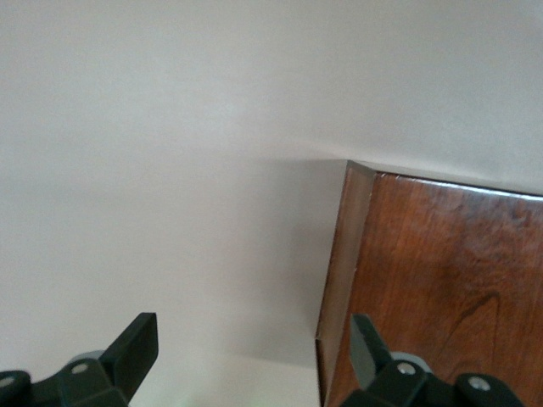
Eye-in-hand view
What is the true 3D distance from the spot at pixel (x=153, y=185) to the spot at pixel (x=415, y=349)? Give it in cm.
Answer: 48.2 cm
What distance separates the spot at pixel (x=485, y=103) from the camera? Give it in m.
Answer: 0.521 m
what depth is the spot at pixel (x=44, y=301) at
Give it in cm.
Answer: 65.6 cm
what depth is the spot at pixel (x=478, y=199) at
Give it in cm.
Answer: 34.6 cm
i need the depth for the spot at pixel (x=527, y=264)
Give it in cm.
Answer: 35.5 cm
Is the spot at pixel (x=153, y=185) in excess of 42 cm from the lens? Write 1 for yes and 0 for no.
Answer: 1
